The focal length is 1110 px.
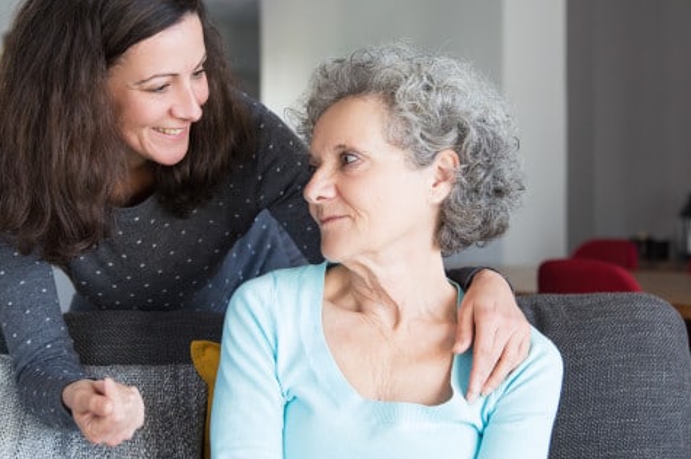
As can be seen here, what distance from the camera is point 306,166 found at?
192 centimetres

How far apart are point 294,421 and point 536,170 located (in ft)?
17.2

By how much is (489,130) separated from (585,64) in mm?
5312

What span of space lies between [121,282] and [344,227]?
626 mm

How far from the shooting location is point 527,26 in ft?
21.4

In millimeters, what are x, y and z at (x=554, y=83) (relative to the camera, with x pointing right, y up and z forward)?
(1259, 879, 6695)

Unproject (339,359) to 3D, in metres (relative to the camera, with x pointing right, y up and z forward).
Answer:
(-0.01, -0.19, 1.61)

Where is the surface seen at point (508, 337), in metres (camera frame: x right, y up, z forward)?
(0.22, -0.15, 1.53)

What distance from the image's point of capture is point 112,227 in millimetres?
1903

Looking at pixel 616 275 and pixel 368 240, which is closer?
pixel 368 240

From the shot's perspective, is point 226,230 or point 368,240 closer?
point 368,240

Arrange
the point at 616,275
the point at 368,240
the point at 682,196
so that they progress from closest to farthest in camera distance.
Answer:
the point at 368,240 < the point at 616,275 < the point at 682,196

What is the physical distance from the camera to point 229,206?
6.54 feet

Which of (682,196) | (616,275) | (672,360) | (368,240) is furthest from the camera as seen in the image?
(682,196)

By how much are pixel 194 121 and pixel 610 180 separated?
5173mm

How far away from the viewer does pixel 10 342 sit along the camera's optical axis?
1782 mm

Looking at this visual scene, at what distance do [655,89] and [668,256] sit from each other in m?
1.01

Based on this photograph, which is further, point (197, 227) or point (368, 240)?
point (197, 227)

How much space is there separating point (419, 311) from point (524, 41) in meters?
5.09

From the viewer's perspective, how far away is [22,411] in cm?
178

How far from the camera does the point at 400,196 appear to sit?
157 cm

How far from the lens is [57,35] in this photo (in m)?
1.72

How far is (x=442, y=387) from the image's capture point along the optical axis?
62.3 inches
